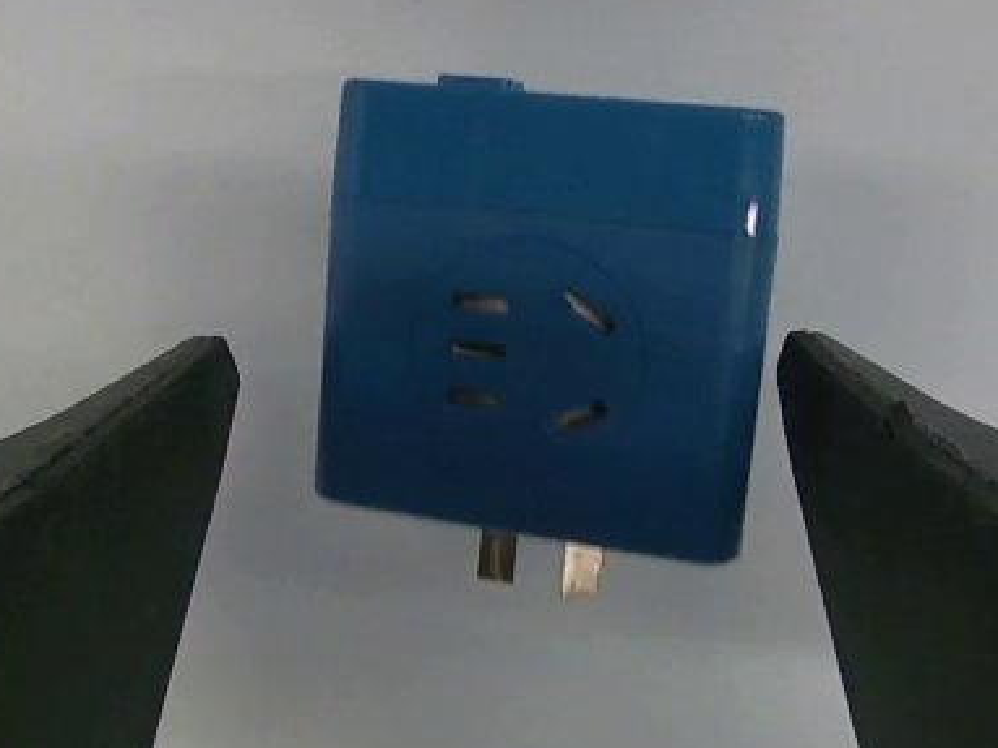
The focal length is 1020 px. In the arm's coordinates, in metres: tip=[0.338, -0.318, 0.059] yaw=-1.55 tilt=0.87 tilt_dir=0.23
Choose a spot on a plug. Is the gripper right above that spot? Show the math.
Plug: at (548, 274)
Spot straight below the gripper: (501, 365)
Offset right in the image ~ 0.011 m
Offset up in the image ~ 0.015 m
Image right, in the arm's axes = (cos(yaw), sin(yaw)) = (cos(-1.55), sin(-1.55)) = (0.021, -1.000)
Image up, in the arm's axes = (-sin(yaw), cos(yaw)) = (1.000, 0.021)
Move = offset right * image right + offset up * image up = 0.011 * (0.021, -1.000) + 0.015 * (1.000, 0.021) = (0.015, -0.011) m
New position = tip + move = (0.338, -0.318) + (0.015, -0.011) = (0.353, -0.329) m
Length of the move = sqrt(0.015**2 + (-0.011)**2) = 0.019 m
Lined up (within 0.02 m)? 0.019 < 0.02, so yes
